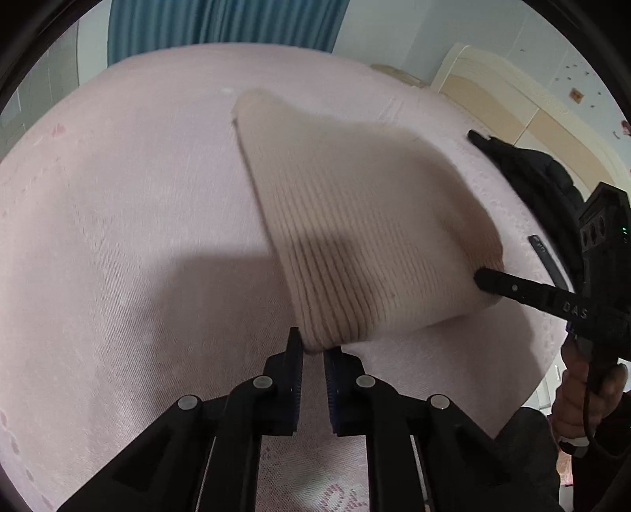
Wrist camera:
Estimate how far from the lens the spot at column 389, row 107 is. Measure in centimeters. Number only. 52
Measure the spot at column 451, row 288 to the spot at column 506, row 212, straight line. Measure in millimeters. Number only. 392
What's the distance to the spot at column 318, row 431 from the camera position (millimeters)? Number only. 124
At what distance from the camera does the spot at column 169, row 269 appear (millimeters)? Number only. 157
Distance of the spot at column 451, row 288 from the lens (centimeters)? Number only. 18
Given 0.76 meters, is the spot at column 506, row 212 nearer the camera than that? Yes.
